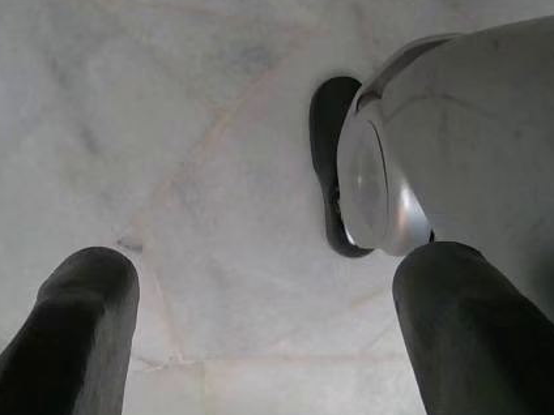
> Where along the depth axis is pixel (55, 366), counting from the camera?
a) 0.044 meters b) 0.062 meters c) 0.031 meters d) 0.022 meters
b
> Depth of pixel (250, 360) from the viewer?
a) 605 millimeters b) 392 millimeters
a
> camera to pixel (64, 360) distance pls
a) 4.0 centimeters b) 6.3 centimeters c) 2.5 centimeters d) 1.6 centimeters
b
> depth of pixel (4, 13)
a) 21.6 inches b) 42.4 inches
a
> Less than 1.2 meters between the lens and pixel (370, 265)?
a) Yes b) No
a
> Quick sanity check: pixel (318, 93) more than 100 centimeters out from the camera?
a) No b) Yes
a
